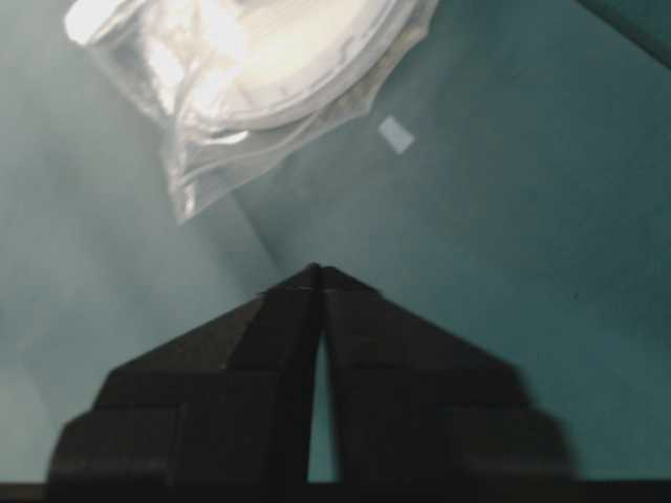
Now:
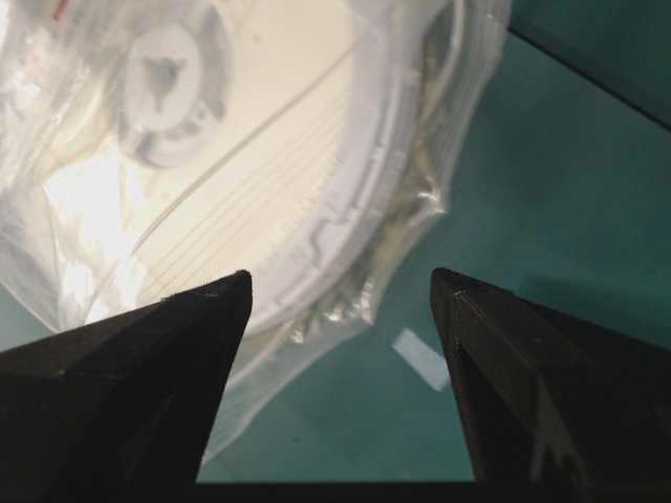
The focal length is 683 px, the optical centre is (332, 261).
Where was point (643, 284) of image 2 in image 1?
[538, 85]
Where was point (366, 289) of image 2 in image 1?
[369, 89]
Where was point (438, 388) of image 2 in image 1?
[402, 153]
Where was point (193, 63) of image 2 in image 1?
out of view
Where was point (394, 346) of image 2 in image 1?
[379, 127]
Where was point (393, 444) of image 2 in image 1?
[366, 192]
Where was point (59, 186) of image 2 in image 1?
[174, 19]
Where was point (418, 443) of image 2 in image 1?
[382, 190]
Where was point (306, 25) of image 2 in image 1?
out of view
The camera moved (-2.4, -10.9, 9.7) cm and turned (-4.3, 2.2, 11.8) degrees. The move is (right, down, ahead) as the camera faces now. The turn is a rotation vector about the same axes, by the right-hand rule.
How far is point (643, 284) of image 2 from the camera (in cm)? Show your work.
In image 1: (538, 85)
Lens distortion: small
With the camera's turn undone = (538, 85) rotated by (4.3, -2.2, -11.8) degrees = (469, -5)
Disparity in y = -5 - 284 = -289 px
Pixels from centre = -5 - 261 = -266 px
Depth = (focal length * move down - pixels from centre * move ahead) / disparity = (683 * (-10.9) - (-266) * 9.7) / (-289) = (-7444.7 - (-2580.2)) / (-289) = -4864.5 / (-289) = 16.8 cm
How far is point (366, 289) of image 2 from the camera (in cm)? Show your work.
In image 1: (369, 89)
Lens distortion: small
With the camera's turn undone = (369, 89) rotated by (4.3, -2.2, -11.8) degrees = (301, 32)
Disparity in y = 32 - 289 = -257 px
Pixels from centre = 32 - 261 = -229 px
Depth = (focal length * move down - pixels from centre * move ahead) / disparity = (683 * (-10.9) - (-229) * 9.7) / (-257) = (-7444.7 - (-2221.3)) / (-257) = -5223.4 / (-257) = 20.3 cm
